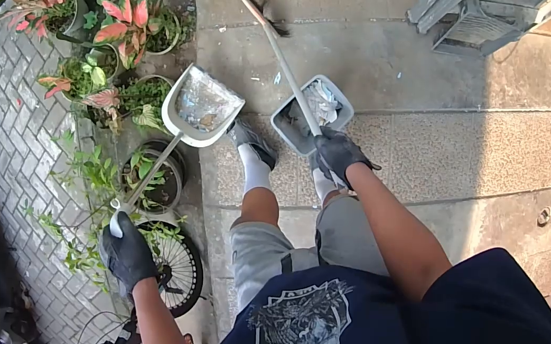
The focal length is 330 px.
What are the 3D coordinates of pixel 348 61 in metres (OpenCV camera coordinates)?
(0.301, -0.436, 1.234)

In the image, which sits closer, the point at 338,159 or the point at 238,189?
the point at 338,159

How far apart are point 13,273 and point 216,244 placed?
70.20 inches

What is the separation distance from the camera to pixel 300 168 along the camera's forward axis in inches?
54.69

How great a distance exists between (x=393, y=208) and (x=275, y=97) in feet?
2.972

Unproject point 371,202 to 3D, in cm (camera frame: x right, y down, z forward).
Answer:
(15.7, 5.3, 51.8)

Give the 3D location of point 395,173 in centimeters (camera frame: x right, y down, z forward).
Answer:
(51.9, 1.8, 135.0)

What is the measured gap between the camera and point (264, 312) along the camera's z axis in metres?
0.403

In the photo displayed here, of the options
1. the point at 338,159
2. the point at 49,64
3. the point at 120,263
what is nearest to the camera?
the point at 120,263

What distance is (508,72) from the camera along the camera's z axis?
1149mm

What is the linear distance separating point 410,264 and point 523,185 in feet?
4.597

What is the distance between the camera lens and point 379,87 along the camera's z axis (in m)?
1.250

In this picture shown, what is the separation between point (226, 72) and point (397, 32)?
72.8 centimetres

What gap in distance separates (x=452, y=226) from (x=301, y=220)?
75.0 cm

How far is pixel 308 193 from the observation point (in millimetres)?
1407

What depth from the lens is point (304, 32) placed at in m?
1.221

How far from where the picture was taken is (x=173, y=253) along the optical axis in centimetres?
157.4

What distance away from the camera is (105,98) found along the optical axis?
1028 mm

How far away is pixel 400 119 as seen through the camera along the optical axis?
1.275 m

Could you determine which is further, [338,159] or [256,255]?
[256,255]

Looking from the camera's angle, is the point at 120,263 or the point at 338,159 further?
the point at 338,159

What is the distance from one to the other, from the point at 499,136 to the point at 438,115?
0.350m

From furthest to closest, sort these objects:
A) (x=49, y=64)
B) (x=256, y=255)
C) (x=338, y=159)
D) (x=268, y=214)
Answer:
(x=49, y=64), (x=268, y=214), (x=256, y=255), (x=338, y=159)
